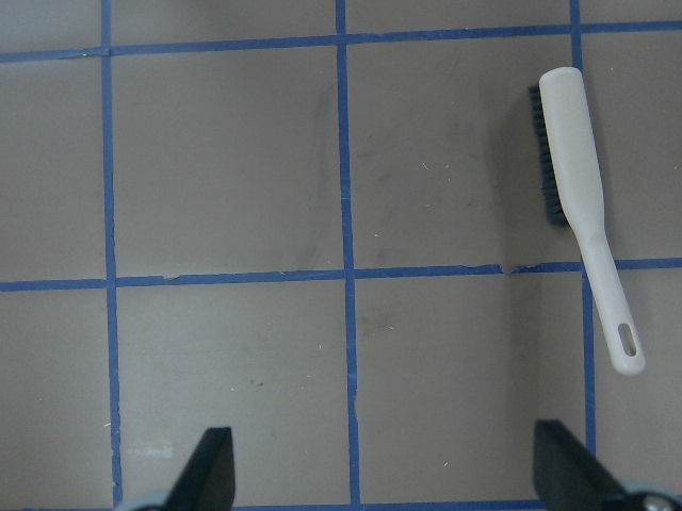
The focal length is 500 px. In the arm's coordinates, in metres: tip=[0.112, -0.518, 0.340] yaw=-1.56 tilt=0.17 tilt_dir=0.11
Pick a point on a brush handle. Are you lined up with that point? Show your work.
Brush handle: pixel (621, 334)
Going straight down, the gripper lands at: (364, 336)
Error right in the picture ≈ 0.214 m
Error up in the picture ≈ 0.006 m
Picture right, in the arm's axes = (cos(yaw), sin(yaw)) = (cos(-1.56), sin(-1.56)) = (0.011, -1.000)
Picture up, in the arm's axes = (-sin(yaw), cos(yaw)) = (1.000, 0.011)
Move = error right * picture right + error up * picture up = 0.214 * (0.011, -1.000) + 0.006 * (1.000, 0.011) = (0.008, -0.214) m
New position = tip + move = (0.112, -0.518) + (0.008, -0.214) = (0.120, -0.732) m
Length of the move = sqrt(0.008^2 + (-0.214)^2) = 0.214 m
Lined up (within 0.02 m)? 0.214 >= 0.02, so no
